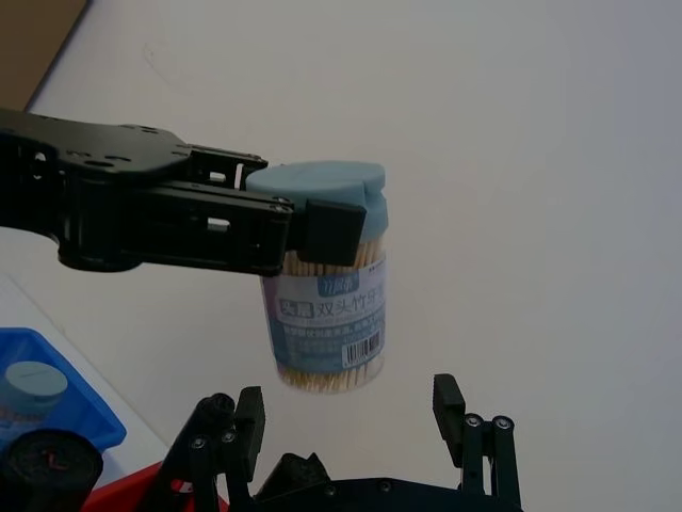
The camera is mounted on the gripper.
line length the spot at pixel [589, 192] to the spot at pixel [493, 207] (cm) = 9
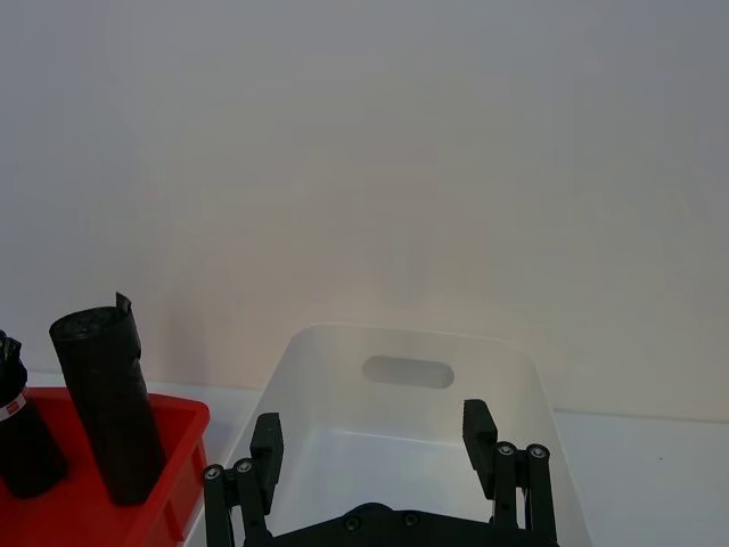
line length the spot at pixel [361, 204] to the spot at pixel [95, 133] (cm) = 22
